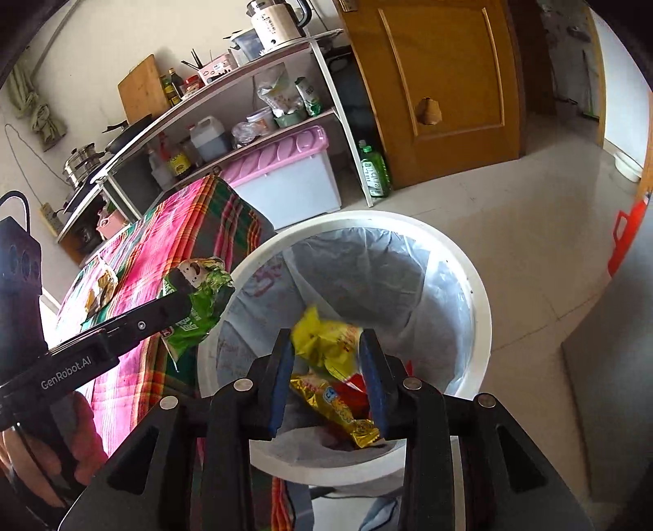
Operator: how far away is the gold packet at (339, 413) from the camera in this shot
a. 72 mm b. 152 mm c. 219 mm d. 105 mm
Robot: c.
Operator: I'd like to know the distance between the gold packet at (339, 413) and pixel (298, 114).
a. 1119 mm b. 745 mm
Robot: a.
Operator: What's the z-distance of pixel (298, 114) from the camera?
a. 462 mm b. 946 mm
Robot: b.
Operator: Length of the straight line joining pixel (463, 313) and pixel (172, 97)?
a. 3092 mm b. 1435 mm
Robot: b.
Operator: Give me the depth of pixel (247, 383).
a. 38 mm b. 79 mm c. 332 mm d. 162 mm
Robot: b.
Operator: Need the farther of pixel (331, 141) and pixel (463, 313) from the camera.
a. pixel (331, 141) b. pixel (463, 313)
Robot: a.
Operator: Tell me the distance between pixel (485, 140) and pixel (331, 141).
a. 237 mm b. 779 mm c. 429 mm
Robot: b.
